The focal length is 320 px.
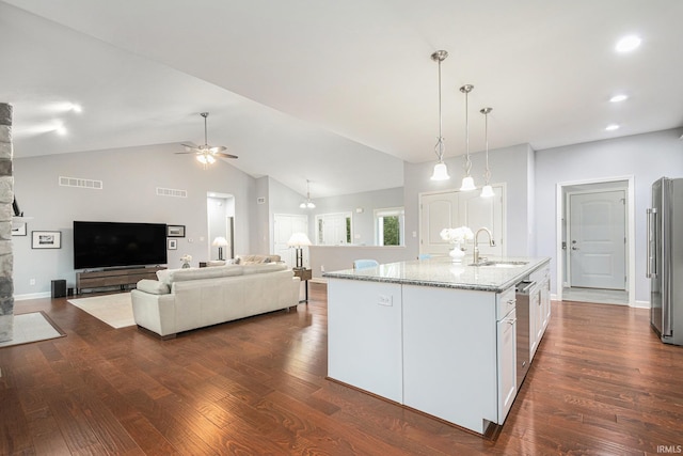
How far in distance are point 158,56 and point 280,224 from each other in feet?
27.2

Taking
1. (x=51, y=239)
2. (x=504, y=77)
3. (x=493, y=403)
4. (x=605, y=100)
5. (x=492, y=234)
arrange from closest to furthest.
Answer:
(x=493, y=403) < (x=504, y=77) < (x=605, y=100) < (x=492, y=234) < (x=51, y=239)

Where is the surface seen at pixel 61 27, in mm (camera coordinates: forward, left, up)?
(2930, 2535, 1815)

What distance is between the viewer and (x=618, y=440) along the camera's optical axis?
1822 millimetres

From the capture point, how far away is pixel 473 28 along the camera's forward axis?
7.72ft

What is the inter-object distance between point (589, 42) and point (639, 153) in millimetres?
3611

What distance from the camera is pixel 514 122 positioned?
4.36 meters

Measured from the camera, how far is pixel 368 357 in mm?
2424

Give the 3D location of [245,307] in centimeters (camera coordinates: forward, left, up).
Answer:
(457, 135, -111)

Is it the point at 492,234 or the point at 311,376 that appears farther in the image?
the point at 492,234

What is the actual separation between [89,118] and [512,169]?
720 cm

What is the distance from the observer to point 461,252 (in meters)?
3.62

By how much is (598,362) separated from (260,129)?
7.30 metres

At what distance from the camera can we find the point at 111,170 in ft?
25.3

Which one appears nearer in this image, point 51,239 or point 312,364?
point 312,364

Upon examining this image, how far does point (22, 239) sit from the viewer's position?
6551 millimetres

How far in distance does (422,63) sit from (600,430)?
115 inches

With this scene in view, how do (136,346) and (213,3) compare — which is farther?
(136,346)

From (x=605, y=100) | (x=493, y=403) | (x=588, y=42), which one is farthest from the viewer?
(x=605, y=100)

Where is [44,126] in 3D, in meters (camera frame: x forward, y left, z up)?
(5.23, 4.80, 1.64)

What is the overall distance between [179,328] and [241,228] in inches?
271

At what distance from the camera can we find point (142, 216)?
323 inches

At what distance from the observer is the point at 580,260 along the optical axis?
6.60 meters
